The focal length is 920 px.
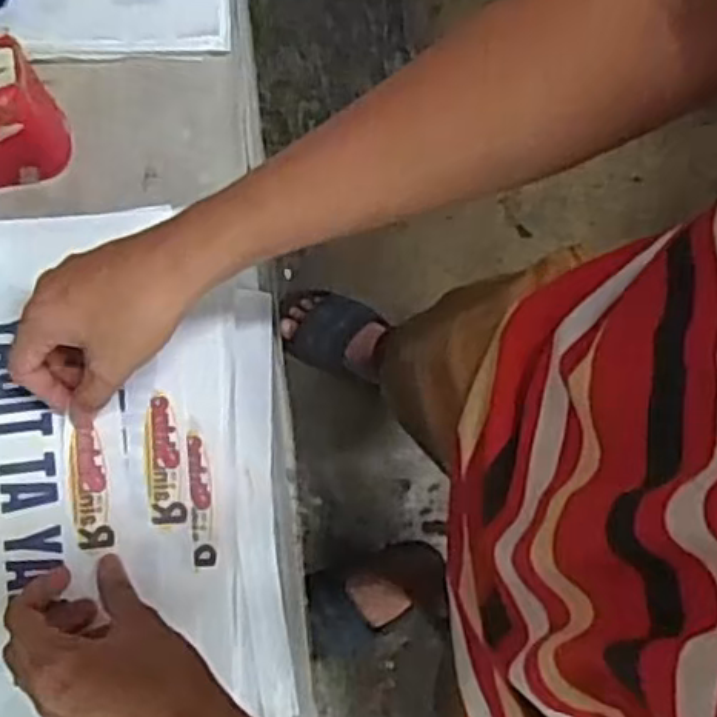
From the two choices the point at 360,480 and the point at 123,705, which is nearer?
the point at 123,705

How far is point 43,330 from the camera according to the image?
1.605 feet

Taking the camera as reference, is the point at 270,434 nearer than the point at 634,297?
No

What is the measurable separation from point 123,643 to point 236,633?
4.13 inches

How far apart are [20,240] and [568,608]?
0.381 metres

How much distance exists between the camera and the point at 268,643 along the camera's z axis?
56.8 centimetres

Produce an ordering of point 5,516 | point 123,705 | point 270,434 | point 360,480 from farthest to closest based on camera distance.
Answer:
point 360,480 → point 270,434 → point 5,516 → point 123,705

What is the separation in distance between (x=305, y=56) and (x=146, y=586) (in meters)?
1.236

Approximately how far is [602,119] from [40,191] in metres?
0.382

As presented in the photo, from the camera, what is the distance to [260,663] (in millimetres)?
561

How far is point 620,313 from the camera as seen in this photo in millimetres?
468

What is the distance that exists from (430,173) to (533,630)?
23.6 cm

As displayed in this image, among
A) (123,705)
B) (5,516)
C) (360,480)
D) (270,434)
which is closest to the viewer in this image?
(123,705)

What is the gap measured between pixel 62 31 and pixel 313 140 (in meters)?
0.299

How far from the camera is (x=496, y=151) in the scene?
438 mm

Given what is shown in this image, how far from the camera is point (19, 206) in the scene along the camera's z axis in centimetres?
62.0

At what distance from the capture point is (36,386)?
0.533 metres

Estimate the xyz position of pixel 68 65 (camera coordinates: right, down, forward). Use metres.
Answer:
(-0.214, -0.215, 0.648)

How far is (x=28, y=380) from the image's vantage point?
527 mm

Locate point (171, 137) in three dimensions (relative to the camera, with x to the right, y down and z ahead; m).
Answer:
(-0.137, -0.160, 0.649)

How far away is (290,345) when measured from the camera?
1420 mm

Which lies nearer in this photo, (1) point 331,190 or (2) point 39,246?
(1) point 331,190

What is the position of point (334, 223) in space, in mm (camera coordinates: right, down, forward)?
(-14, -67, 459)
